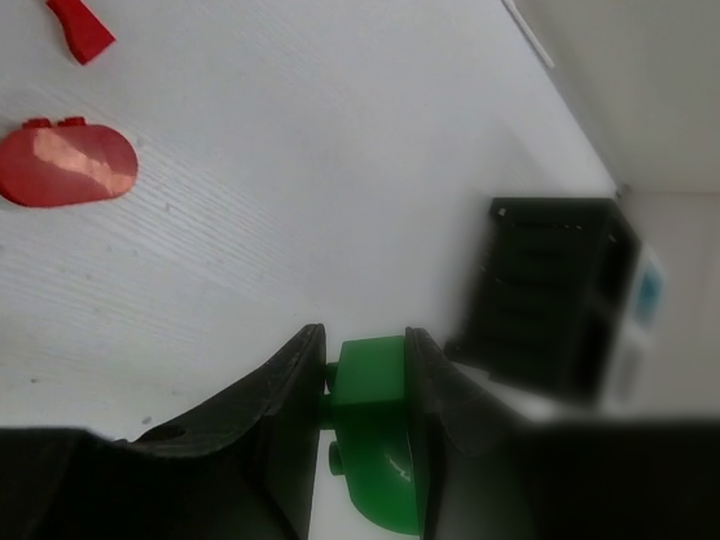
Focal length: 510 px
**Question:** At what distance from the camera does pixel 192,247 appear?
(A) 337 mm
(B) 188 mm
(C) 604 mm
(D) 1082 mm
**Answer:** A

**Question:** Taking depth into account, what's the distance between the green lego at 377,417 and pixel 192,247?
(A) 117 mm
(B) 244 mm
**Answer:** B

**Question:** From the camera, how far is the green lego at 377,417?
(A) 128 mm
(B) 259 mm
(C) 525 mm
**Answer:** A

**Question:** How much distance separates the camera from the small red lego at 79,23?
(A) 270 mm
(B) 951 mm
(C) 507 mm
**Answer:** A

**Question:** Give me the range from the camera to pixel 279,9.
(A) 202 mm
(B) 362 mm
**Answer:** B

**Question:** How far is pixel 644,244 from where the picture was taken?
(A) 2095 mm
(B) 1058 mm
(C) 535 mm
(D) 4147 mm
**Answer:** C

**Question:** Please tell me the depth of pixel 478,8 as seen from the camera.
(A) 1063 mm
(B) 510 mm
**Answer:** B

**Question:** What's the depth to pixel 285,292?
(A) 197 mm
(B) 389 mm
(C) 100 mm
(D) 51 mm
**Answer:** B

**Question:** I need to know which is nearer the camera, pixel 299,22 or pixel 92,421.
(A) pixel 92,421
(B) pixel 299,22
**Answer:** A

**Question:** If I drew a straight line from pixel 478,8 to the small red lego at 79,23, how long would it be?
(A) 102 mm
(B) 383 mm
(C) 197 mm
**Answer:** B

